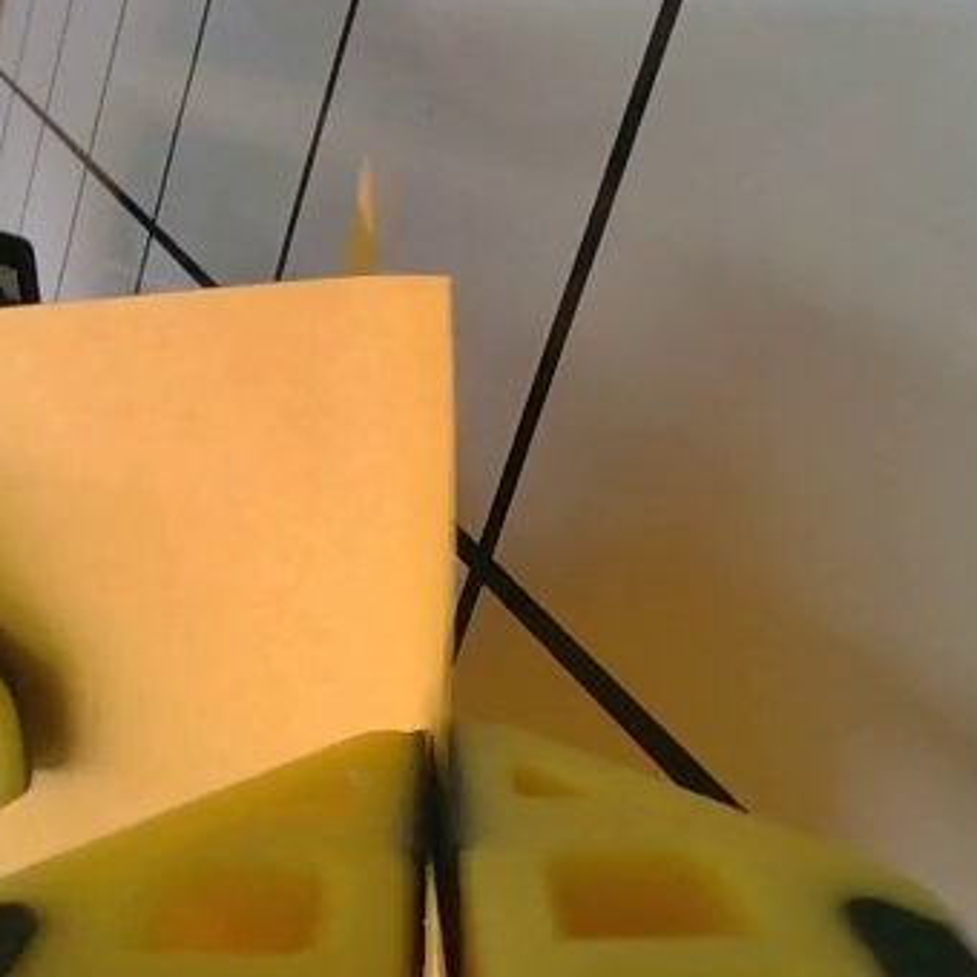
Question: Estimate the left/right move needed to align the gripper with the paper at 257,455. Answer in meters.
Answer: Left: 0.014 meters

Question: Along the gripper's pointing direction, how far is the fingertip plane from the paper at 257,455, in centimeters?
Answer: Approx. 0.9 centimeters

